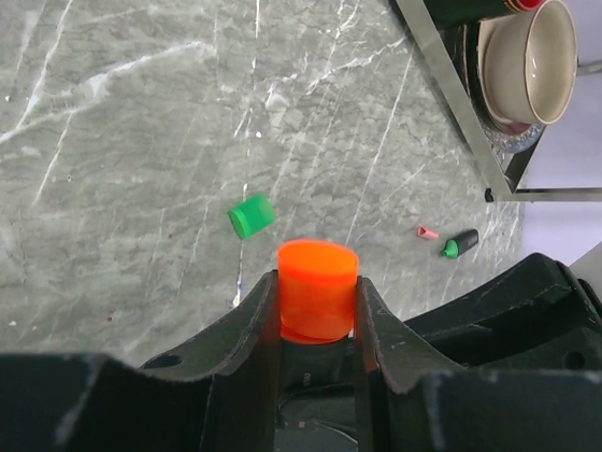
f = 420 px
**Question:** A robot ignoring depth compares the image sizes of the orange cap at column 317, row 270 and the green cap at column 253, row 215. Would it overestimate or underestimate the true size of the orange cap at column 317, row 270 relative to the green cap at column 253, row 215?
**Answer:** Overestimate

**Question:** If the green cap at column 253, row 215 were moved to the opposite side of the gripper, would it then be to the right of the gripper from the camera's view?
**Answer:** Yes

